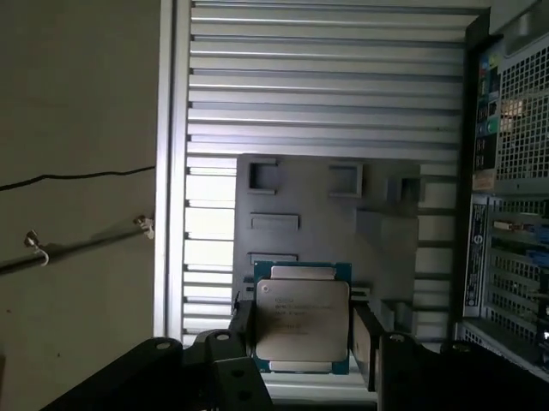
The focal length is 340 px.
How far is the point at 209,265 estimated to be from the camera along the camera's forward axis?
16.33 inches

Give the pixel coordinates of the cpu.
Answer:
[300, 317]

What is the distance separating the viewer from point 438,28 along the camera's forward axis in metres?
0.396

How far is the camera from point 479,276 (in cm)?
38.5

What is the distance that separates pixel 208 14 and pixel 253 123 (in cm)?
14.1

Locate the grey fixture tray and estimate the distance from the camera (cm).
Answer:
(326, 214), 40.2 cm

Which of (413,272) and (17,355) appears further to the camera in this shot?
(17,355)

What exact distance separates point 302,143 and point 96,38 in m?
1.191

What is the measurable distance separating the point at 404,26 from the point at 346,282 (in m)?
0.366

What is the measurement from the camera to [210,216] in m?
0.412

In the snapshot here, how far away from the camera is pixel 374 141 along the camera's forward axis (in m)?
0.404

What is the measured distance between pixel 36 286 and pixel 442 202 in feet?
4.693

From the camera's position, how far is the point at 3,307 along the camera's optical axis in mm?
1275

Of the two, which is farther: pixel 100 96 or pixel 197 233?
pixel 100 96

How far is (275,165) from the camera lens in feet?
1.295

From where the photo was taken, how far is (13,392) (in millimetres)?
1305

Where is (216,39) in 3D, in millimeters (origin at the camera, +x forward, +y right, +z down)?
(403, -70, -204)

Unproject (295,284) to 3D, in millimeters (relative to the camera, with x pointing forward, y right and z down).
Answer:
(157, 9, 35)

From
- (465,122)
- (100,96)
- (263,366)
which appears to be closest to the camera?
(263,366)
